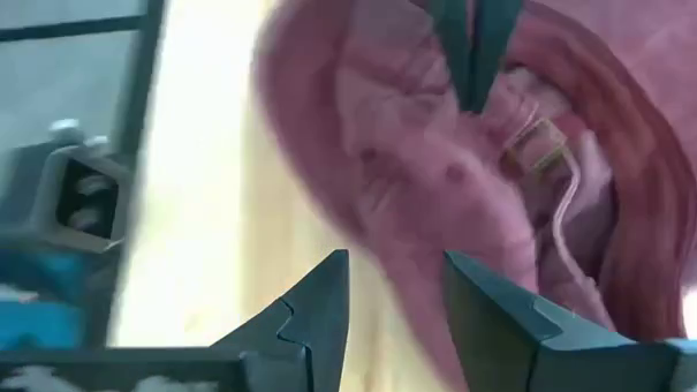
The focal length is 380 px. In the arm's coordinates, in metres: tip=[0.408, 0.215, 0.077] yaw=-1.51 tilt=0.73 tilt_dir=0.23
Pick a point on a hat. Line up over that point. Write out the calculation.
Hat: pixel (484, 183)
Going straight down, the gripper lands at: (411, 294)
Offset right in the picture ≈ 0.030 m
Offset up in the picture ≈ 0.037 m
Picture right, in the arm's axes = (cos(yaw), sin(yaw)) = (cos(-1.51), sin(-1.51)) = (0.061, -0.998)
Picture up, in the arm's axes = (-sin(yaw), cos(yaw)) = (0.998, 0.061)
Move = offset right × picture right + offset up × picture up = 0.030 × (0.061, -0.998) + 0.037 × (0.998, 0.061) = (0.039, -0.028) m
Target = tip + move = (0.408, 0.215) + (0.039, -0.028) = (0.447, 0.187) m
Length of the move = √(0.039² + (-0.028)²) = 0.048 m
Lined up before moving (within 0.02 m)? 0.048 ≥ 0.02, so no
